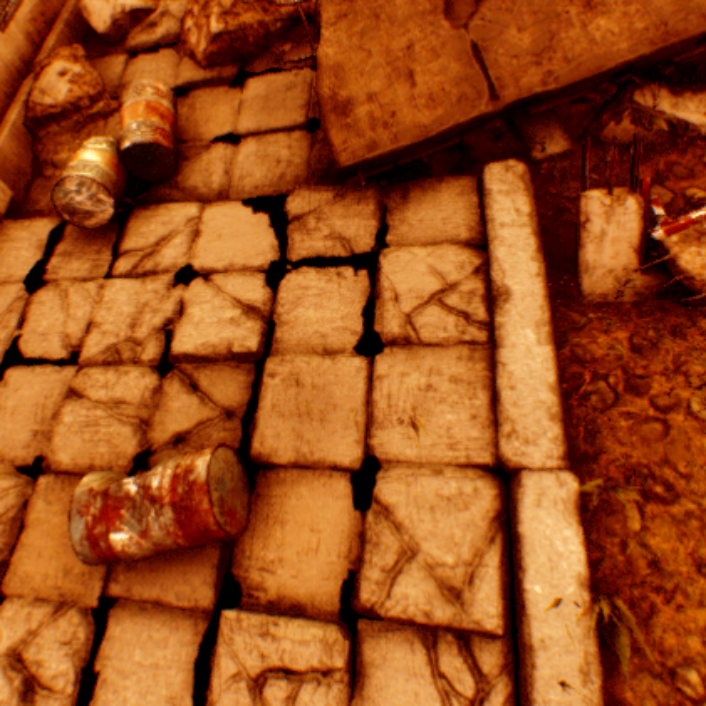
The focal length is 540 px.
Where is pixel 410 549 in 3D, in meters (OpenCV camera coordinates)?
(0.32, 1.12, 3.25)

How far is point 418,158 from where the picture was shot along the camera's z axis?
4.36 metres

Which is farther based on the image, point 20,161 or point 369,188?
point 20,161

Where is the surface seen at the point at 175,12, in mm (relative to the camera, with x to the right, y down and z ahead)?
(-2257, -4316, 6285)

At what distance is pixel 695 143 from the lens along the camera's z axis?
14.3 feet

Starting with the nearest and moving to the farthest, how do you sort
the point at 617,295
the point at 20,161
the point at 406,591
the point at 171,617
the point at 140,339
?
the point at 406,591 → the point at 171,617 → the point at 617,295 → the point at 140,339 → the point at 20,161

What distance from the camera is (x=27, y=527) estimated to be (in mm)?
3871

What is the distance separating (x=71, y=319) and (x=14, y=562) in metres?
1.96

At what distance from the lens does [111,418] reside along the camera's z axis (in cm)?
403

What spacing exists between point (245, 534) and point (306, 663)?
833mm

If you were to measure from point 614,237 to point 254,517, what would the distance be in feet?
10.0

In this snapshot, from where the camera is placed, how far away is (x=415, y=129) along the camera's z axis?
4.04m

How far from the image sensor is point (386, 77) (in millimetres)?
4058

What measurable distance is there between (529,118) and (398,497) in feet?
11.0

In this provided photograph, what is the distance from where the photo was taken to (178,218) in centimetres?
487

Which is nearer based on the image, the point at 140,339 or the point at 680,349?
the point at 680,349

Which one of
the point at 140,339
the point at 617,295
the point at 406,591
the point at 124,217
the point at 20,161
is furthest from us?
the point at 20,161

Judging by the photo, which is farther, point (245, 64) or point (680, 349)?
point (245, 64)

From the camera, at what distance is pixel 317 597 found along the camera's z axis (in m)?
3.32

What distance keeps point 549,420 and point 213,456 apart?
2015 millimetres

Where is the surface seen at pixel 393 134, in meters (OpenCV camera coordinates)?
(0.30, -1.70, 4.05)

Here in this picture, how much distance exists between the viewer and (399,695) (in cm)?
303

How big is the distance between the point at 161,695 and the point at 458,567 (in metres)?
1.90
